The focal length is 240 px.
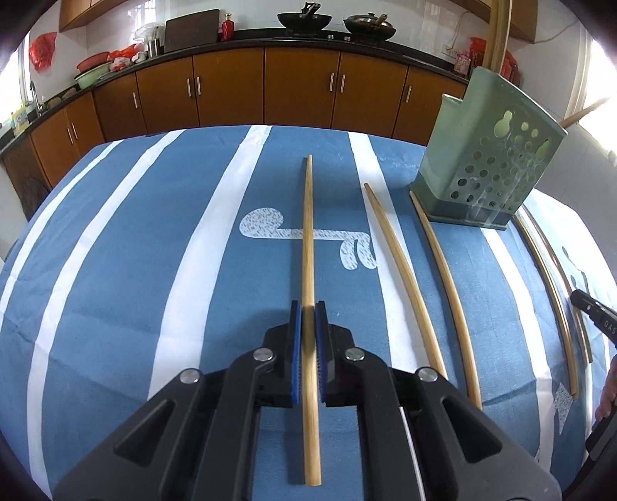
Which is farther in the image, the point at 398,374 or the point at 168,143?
the point at 168,143

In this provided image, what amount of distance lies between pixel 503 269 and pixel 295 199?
199 mm

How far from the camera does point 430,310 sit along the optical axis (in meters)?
0.134

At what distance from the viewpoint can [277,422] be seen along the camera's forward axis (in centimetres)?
9.0

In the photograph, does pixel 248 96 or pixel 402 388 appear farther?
pixel 248 96

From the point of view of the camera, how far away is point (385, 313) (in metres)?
0.131

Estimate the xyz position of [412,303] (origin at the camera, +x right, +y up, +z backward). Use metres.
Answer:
(0.065, -0.032, -0.136)

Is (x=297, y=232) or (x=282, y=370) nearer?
(x=282, y=370)

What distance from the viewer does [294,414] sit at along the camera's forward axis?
0.093 metres

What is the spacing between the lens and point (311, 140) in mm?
261

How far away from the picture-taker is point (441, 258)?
15.6 centimetres

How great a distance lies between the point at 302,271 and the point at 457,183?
0.143m

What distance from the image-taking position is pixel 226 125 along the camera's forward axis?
1128 millimetres

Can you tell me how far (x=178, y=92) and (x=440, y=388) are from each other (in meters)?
1.442

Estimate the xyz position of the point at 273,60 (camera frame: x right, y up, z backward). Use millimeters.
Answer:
(-166, 931, -866)

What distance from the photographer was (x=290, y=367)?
7.4 cm

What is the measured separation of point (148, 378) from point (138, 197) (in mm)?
168
